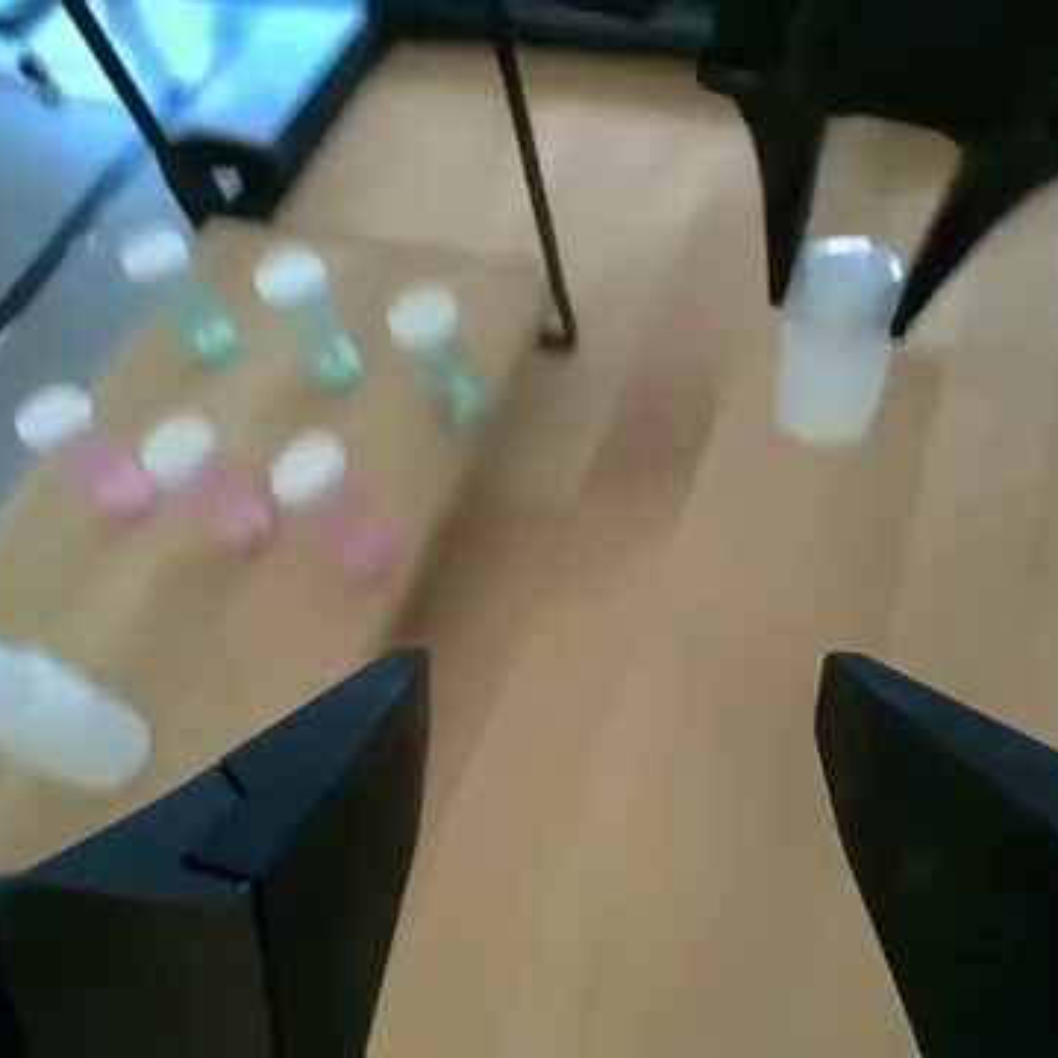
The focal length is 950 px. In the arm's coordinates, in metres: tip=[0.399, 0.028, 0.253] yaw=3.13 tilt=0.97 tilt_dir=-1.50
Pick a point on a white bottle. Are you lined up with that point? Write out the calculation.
White bottle: pixel (847, 274)
Spot straight below the gripper: (663, 1031)
Offset right in the picture ≈ 0.066 m
Offset up in the picture ≈ 0.170 m
Picture right, in the arm's axes = (cos(yaw), sin(yaw)) = (cos(3.13), sin(3.13)) = (-1.000, 0.012)
Picture up, in the arm's axes = (-sin(yaw), cos(yaw)) = (-0.012, -1.000)
Move = offset right · picture right + offset up · picture up = 0.066 · (-1.000, 0.012) + 0.170 · (-0.012, -1.000) = (-0.068, -0.169) m
Target = tip + move = (0.399, 0.028) + (-0.068, -0.169) = (0.331, -0.141) m
Distance to move = √((-0.068)² + (-0.169)²) = 0.182 m
Lined up (within 0.02 m)? 0.182 ≥ 0.02, so no
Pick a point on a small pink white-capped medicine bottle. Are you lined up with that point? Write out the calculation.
Small pink white-capped medicine bottle: pixel (312, 486)
Spot straight below the gripper: (663, 1031)
Offset right in the picture ≈ -0.105 m
Offset up in the picture ≈ 0.150 m
Picture right, in the arm's axes = (cos(yaw), sin(yaw)) = (cos(3.13), sin(3.13)) = (-1.000, 0.012)
Picture up, in the arm's axes = (-sin(yaw), cos(yaw)) = (-0.012, -1.000)
Move = offset right · picture right + offset up · picture up = -0.105 · (-1.000, 0.012) + 0.150 · (-0.012, -1.000) = (0.103, -0.151) m
Target = tip + move = (0.399, 0.028) + (0.103, -0.151) = (0.502, -0.123) m
Distance to move = √(0.103² + (-0.151)²) = 0.183 m
Lined up (within 0.02 m)? 0.183 ≥ 0.02, so no
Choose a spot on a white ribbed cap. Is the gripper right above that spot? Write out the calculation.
White ribbed cap: pixel (57, 409)
Spot straight below the gripper: (663, 1031)
Offset right in the picture ≈ -0.214 m
Offset up in the picture ≈ 0.200 m
Picture right, in the arm's axes = (cos(yaw), sin(yaw)) = (cos(3.13), sin(3.13)) = (-1.000, 0.012)
Picture up, in the arm's axes = (-sin(yaw), cos(yaw)) = (-0.012, -1.000)
Move = offset right · picture right + offset up · picture up = -0.214 · (-1.000, 0.012) + 0.200 · (-0.012, -1.000) = (0.212, -0.203) m
Target = tip + move = (0.399, 0.028) + (0.212, -0.203) = (0.611, -0.175) m
Distance to move = √(0.212² + (-0.203)²) = 0.294 m
Lined up (within 0.02 m)? 0.294 ≥ 0.02, so no
